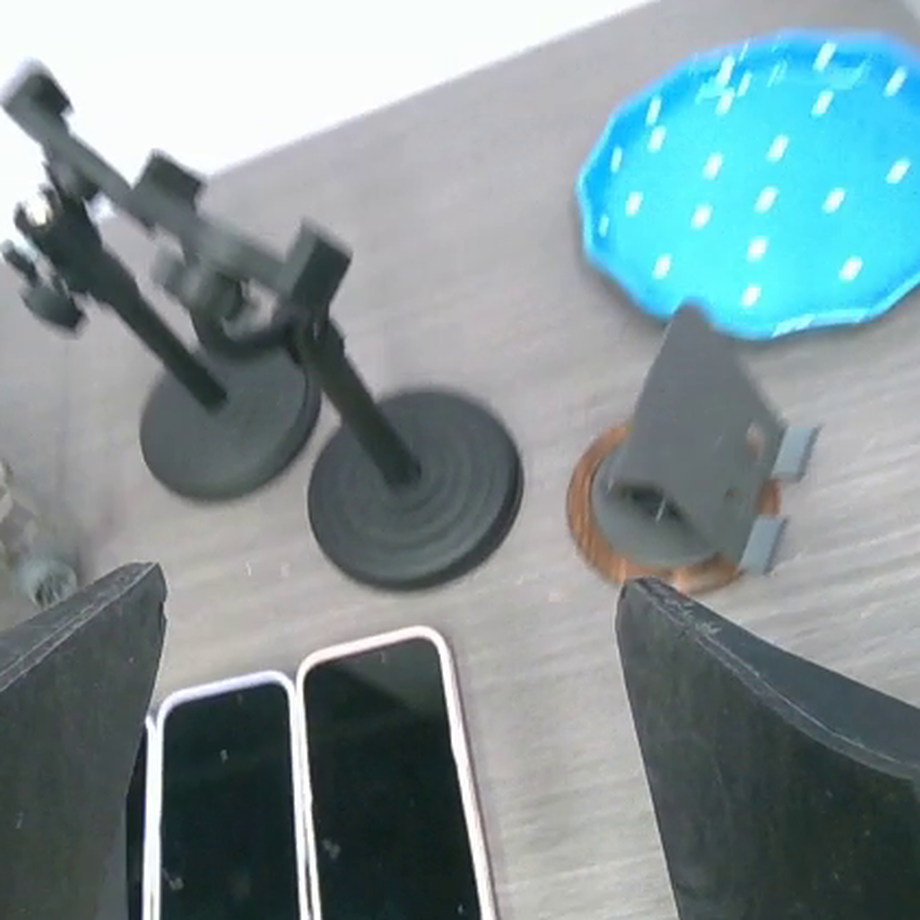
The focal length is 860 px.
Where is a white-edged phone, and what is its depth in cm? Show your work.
Location: (395, 844)
Opposite edges: (307, 831), (478, 807)
Size in pixels = √((478 - 307)² + (831 - 807)²) = 173 px
Actual size ≈ 7.6 cm
Depth = focal length × actual size / size in pixels = 860 × 7.6 / 173 = 37.8 cm
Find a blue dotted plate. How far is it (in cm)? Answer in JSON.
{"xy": [799, 175], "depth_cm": 44.0}
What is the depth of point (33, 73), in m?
0.34
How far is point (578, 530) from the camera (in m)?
0.40
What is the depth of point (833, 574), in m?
0.36
